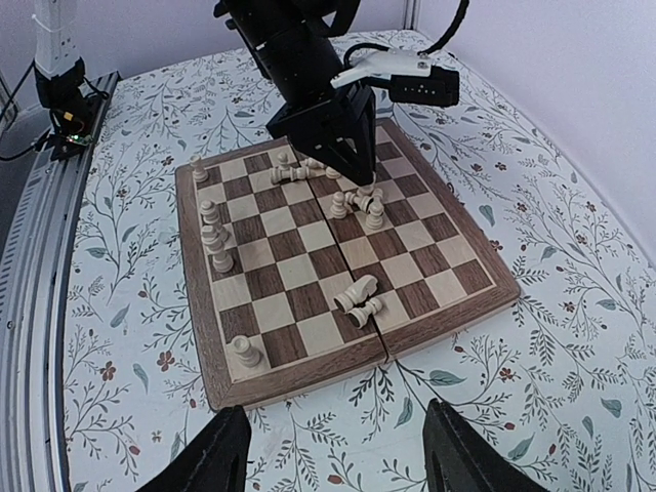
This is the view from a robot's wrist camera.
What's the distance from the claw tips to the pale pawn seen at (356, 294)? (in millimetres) 183
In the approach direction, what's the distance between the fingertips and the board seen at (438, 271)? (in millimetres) 201
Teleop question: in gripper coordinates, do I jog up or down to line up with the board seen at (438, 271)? down
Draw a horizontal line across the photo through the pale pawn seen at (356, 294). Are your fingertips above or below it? below
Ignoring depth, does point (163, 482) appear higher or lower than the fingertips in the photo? lower
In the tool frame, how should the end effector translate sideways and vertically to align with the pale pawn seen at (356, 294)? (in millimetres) right: 21, down: 66
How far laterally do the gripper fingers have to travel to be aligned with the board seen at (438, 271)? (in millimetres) right: 97
